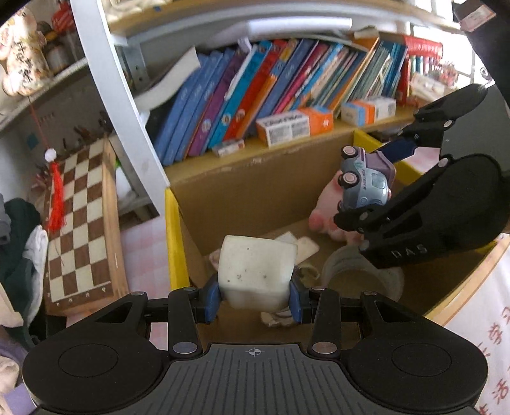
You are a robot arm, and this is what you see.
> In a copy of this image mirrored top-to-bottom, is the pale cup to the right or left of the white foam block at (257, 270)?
right
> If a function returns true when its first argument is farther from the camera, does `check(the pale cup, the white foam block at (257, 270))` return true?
yes
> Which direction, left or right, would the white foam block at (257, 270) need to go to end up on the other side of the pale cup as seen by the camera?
right
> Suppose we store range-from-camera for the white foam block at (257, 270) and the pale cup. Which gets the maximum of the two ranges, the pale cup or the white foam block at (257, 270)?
the pale cup
